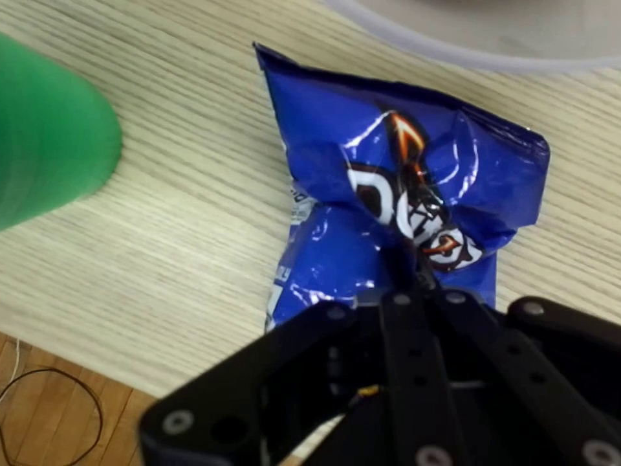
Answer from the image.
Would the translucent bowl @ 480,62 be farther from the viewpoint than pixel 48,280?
no
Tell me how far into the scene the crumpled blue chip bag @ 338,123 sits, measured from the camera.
15 centimetres
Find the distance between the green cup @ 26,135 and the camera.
13 centimetres
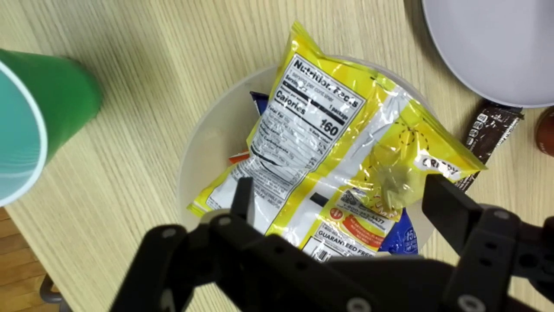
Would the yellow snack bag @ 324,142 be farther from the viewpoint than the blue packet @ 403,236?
no
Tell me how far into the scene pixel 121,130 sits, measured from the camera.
28 centimetres
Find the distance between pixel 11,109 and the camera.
24 centimetres
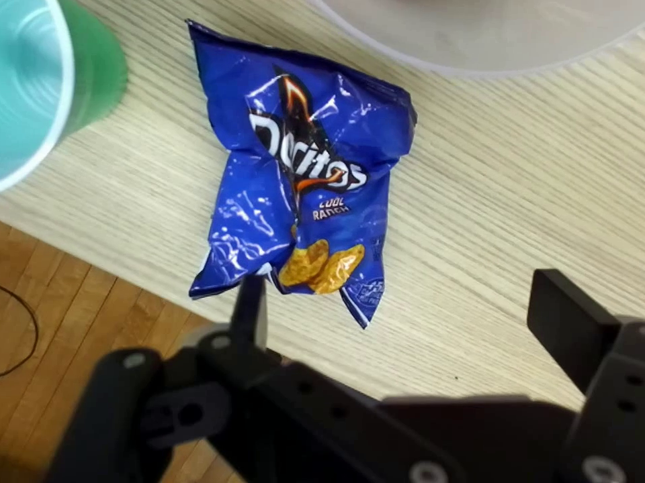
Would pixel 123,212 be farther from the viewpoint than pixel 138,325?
no
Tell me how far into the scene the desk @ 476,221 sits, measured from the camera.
30 centimetres
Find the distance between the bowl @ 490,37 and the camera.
23 centimetres
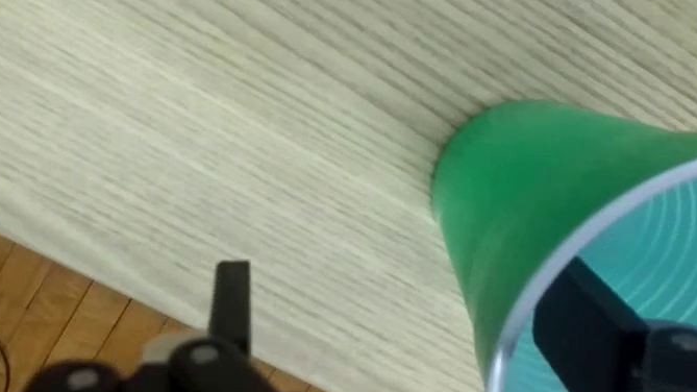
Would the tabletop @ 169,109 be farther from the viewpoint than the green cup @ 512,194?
yes
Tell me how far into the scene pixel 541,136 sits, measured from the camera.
20 centimetres
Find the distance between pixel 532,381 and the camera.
19 centimetres
